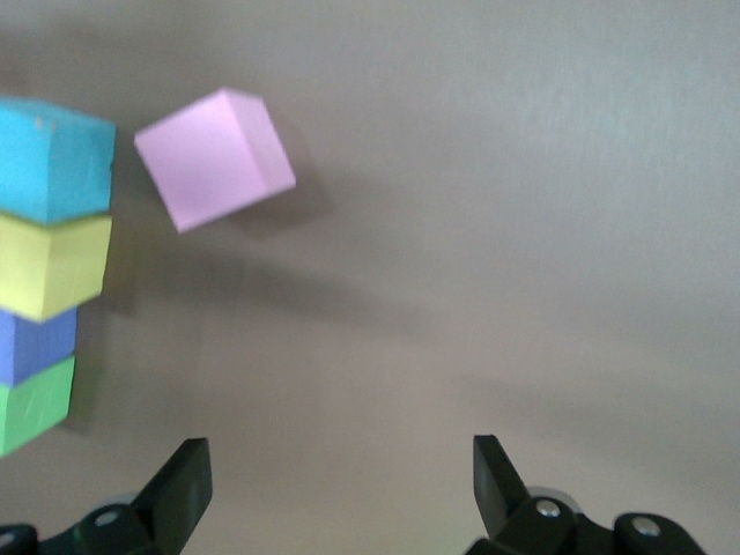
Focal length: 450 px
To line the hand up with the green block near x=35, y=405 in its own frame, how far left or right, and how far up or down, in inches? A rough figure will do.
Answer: Left 10 in, then down 2 in.
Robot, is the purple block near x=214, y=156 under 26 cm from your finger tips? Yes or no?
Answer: Yes.
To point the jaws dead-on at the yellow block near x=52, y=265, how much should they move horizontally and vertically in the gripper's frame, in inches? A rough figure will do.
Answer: Left 8 in, then up 2 in.
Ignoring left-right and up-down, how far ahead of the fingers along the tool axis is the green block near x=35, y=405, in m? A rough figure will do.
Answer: 0.18 m.
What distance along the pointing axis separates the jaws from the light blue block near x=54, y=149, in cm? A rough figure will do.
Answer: 11 cm.
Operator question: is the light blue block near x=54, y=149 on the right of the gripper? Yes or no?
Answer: No.
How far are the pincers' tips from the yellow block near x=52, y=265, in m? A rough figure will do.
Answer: 0.24 m.
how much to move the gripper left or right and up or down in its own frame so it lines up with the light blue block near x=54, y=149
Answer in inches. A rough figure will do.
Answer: Left 7 in, then up 5 in.
